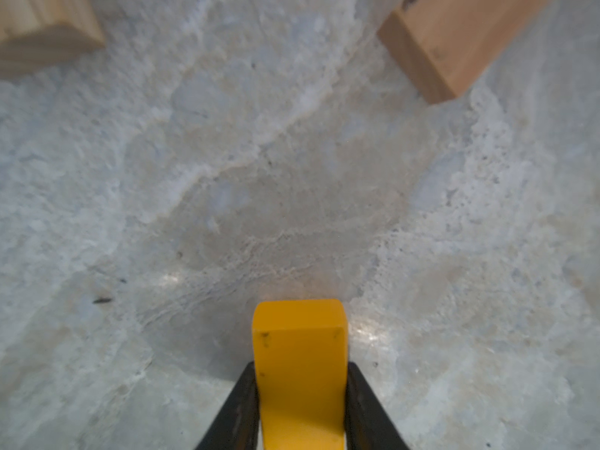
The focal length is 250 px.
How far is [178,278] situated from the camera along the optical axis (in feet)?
0.274

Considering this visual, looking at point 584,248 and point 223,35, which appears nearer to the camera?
point 223,35

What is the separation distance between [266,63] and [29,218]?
0.082 meters

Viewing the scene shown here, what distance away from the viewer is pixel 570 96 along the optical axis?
2.89 inches

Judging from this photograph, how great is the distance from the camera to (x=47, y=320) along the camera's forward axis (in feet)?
0.281

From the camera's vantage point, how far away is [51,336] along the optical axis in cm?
8.7

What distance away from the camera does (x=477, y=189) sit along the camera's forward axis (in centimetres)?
8.0

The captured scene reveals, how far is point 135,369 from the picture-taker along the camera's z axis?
3.64 inches

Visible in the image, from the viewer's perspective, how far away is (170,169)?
2.93 inches

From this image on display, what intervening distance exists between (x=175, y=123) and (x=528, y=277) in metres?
0.127

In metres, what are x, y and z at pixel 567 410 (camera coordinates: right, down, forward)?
(0.118, 0.077, 0.108)

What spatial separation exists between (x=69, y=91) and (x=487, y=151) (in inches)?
4.71

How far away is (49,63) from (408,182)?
10.1 cm

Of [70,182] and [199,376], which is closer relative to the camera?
[70,182]

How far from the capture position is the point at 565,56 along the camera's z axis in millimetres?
71

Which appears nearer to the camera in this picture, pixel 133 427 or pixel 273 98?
pixel 273 98

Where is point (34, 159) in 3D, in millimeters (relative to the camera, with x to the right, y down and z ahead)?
(-75, -17, 72)

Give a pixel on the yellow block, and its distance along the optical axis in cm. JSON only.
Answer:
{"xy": [299, 335], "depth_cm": 7.2}
